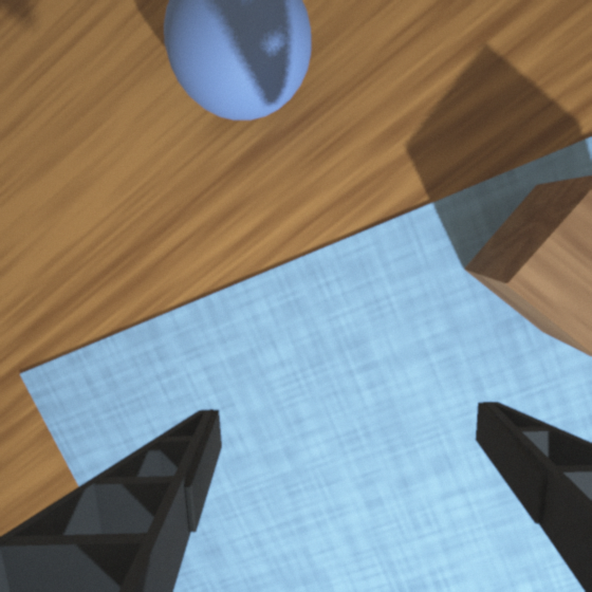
Q1. Which one is more distant from the lens: the ball at <238, 53> or the spot at pixel <462, 468>?
A1. the spot at pixel <462, 468>

Q2. Is the cube at <546, 261> at a shallower depth than the spot at pixel <26, 137>? True or false?
A2. true

Q3. Estimate depth: the spot at pixel <352, 179>. I need it in millimeters. Say it as you would aloud.
A3. two hundred six millimetres

Q4. Tell me the distance between the camera and the spot at pixel <4, 69>. I need it in millimeters. Say it as you would aloud.
A4. two hundred seven millimetres

